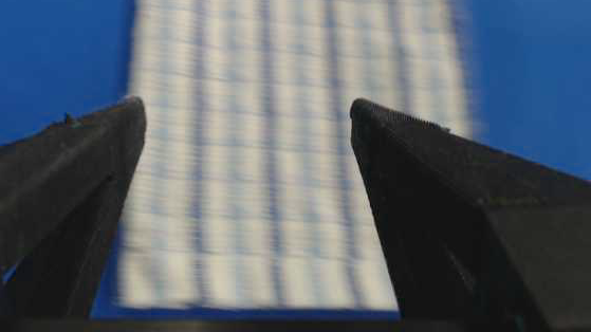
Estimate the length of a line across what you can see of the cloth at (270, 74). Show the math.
Real span ≈ 13.7 cm
Edge pixels: (131, 73), (466, 76)
Apparent span = √((466 − 131)² + (76 − 73)²) = 335 px
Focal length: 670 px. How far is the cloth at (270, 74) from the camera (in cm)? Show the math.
Depth = focal length × real span ÷ apparent span = 670 × 13.7 ÷ 335 = 27.4 cm
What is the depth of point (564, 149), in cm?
27.1
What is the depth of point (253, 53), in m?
0.272
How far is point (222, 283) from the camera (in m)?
0.238
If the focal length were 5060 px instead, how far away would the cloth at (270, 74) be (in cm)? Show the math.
Depth = focal length × real span ÷ apparent span = 5060 × 13.7 ÷ 335 = 206.9 cm
